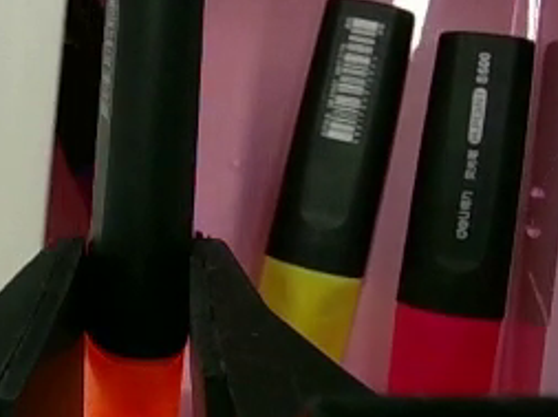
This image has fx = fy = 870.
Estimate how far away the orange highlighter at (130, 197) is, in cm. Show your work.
Real size ~ 1.5 cm
Edges: (96, 196), (192, 201)
Apparent size = sqrt((192 - 96)**2 + (201 - 196)**2) = 96 px
Depth = focal length * real size / apparent size = 870 * 1.5 / 96 = 13.6 cm
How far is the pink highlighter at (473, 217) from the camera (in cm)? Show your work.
Real size ~ 2.6 cm
Edges: (411, 209), (516, 223)
Apparent size = sqrt((516 - 411)**2 + (223 - 209)**2) = 106 px
Depth = focal length * real size / apparent size = 870 * 2.6 / 106 = 21.3 cm
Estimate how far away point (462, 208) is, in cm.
21.8
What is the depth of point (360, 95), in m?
0.225
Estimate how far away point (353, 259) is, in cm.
22.8
